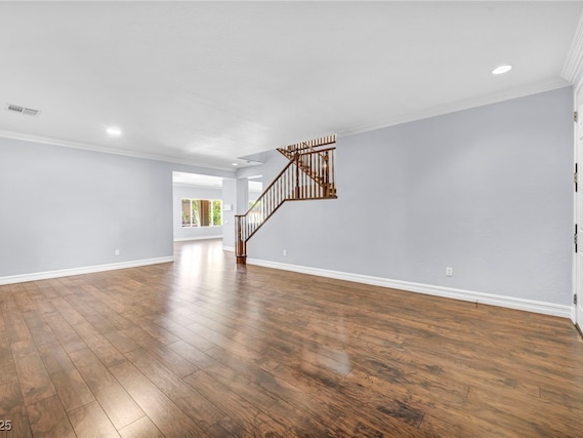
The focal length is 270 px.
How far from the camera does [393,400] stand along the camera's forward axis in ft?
5.86

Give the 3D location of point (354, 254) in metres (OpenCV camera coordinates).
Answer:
(1.13, 0.66, 4.95)

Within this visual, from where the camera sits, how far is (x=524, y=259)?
3.45m

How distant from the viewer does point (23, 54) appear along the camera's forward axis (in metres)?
2.42

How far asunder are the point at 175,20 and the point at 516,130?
13.2 feet

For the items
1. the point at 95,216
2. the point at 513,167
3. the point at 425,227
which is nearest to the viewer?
the point at 513,167

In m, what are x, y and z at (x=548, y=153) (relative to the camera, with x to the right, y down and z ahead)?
(3.04, -0.78, 3.31)

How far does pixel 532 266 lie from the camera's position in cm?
340

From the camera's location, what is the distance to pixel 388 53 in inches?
103

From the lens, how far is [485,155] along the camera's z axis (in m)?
3.69

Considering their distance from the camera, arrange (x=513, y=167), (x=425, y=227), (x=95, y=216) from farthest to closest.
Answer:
1. (x=95, y=216)
2. (x=425, y=227)
3. (x=513, y=167)

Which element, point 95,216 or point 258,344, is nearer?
point 258,344

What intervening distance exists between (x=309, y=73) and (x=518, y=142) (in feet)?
9.09

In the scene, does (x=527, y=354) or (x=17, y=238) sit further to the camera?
(x=17, y=238)

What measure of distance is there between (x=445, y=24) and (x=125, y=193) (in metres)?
6.58

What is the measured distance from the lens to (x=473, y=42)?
2483mm

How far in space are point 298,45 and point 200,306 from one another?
3.27 meters

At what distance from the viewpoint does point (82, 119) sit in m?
4.08

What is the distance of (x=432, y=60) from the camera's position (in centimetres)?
275

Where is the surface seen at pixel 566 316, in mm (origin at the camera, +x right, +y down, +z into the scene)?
(3158, 1125, 3217)

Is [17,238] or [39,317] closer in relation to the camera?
[39,317]

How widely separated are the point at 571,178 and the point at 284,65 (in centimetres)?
350

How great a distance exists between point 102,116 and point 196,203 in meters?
8.89
